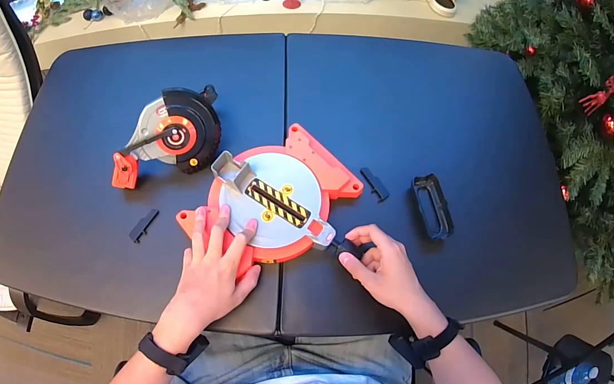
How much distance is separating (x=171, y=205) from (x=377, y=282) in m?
0.341

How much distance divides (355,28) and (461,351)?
1.250 m

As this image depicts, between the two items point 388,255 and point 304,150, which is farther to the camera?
point 304,150

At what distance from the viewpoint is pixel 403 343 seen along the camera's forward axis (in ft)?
1.500

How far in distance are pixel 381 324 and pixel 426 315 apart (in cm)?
8.7

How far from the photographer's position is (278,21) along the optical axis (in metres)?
1.249

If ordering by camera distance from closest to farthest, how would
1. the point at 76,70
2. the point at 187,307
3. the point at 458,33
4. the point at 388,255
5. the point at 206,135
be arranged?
the point at 187,307, the point at 388,255, the point at 206,135, the point at 76,70, the point at 458,33

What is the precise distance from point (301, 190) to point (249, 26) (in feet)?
3.301

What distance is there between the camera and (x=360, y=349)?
0.529 m

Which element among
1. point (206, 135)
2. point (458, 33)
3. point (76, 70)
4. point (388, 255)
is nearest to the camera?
point (388, 255)

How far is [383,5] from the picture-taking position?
125.4 centimetres

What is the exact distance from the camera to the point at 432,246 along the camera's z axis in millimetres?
563

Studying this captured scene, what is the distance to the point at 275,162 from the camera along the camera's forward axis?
1.708ft

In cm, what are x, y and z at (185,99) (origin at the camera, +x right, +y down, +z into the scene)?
(-18.6, -14.1, 49.3)

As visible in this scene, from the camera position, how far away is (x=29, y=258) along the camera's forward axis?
457 millimetres

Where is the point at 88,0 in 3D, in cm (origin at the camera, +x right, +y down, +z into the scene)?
(-90.7, -80.3, 107.4)

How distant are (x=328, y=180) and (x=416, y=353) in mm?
293

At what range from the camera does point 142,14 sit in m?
1.097

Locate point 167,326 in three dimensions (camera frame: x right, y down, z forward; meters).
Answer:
(-0.163, 0.170, 0.377)

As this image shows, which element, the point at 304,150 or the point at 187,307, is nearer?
the point at 187,307

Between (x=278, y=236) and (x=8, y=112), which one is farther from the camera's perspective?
(x=8, y=112)

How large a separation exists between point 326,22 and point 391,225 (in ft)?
3.391

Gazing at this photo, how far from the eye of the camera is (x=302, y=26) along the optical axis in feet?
4.149
